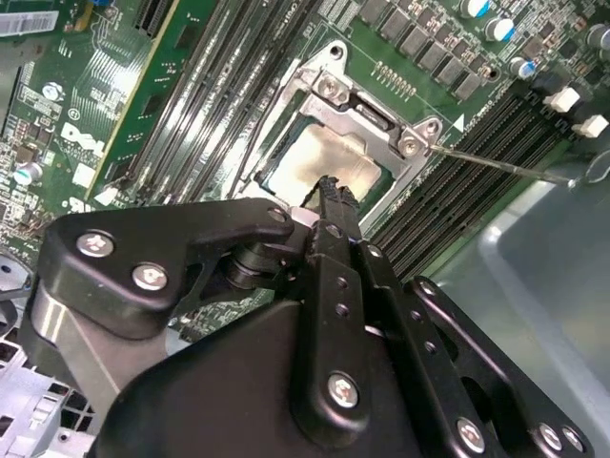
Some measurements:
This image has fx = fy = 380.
- Length of the straight line joining the thin locking lever at [496, 164] and the surface at [579, 333]? Reply in plain English.
- Around 8.1 cm, point to point.
- So which is further, the surface at [405, 228] or the surface at [453, 13]? Reply in plain English.
- The surface at [405, 228] is further.
- Which is the more distant of the surface at [140, 236] and the thin locking lever at [496, 164]? Reply in plain English.
- The thin locking lever at [496, 164], it's more distant.
- I need to know if the surface at [579, 333] is closer than 30 cm to the camera.
- yes
- Give me the depth of the surface at [30, 107]. Reply in plain English.
- I'd estimate 16.7 cm.
- If I'm looking through this camera, how far away is the surface at [215, 194]? Reply in plain English.
- Depth: 19.0 cm.
- distance from camera to the surface at [512, 287]? Reply in plain English.
- It's 17.4 cm away.
